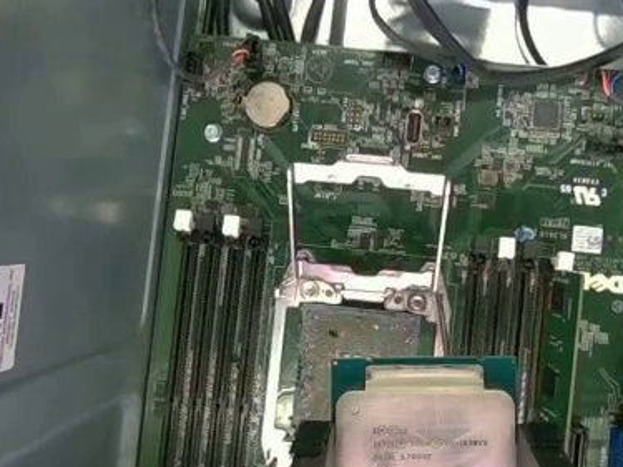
1. How much distance separates the camera from the surface at column 53, row 67?
A: 10 centimetres B: 20 centimetres
B
2. Along the viewing direction, how far away is the cpu cover at pixel column 363, row 176?
A: 41 centimetres B: 29 centimetres C: 20 centimetres
B
3. Need depth of the surface at column 346, row 185 from the camera.
A: 20 centimetres B: 14 centimetres C: 29 centimetres
C
4. What's the as-the-crow-flies distance from the surface at column 384, row 339 to the cpu cover at pixel column 363, row 176?
A: 4 centimetres B: 7 centimetres C: 2 centimetres D: 1 centimetre
B
5. Ranking the surface at column 404, row 240 and the surface at column 77, row 368 by distance from the camera, which comes out farther?
A: the surface at column 404, row 240 B: the surface at column 77, row 368
A
6. From where this photo was taken, how far away is the surface at column 387, row 195?
A: 29 centimetres B: 41 centimetres
A
7. How far back from the lens is the surface at column 321, row 88?
A: 29 centimetres B: 20 centimetres
A
